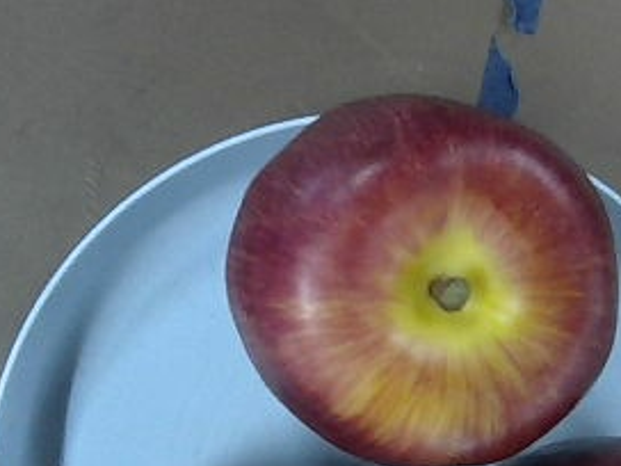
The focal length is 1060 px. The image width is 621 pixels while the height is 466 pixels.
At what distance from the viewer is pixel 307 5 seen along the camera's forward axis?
10.39 inches

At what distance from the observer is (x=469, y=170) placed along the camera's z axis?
0.192 meters

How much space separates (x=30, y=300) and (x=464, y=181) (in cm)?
12.3

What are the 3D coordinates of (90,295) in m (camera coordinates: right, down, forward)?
(-0.052, 0.015, 0.251)

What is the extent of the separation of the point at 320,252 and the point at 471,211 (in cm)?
2.8

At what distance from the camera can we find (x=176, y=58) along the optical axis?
264 millimetres

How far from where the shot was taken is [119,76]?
0.865ft

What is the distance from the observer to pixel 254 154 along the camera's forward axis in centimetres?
24.4

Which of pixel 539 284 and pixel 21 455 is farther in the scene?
pixel 21 455

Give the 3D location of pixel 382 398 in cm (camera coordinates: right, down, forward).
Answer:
(1.3, 3.0, 19.2)

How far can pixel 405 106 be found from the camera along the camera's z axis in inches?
7.99

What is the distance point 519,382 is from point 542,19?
108mm

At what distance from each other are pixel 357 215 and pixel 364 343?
0.91 inches

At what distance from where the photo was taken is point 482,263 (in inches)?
7.61

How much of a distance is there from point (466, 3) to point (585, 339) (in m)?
0.102

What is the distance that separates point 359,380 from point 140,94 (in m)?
0.107

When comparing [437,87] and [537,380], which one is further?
[437,87]

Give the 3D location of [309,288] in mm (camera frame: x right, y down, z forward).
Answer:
(0, 10, 191)

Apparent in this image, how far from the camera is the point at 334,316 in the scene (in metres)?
0.190

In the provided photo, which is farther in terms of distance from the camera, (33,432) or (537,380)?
(33,432)

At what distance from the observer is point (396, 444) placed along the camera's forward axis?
0.647 feet
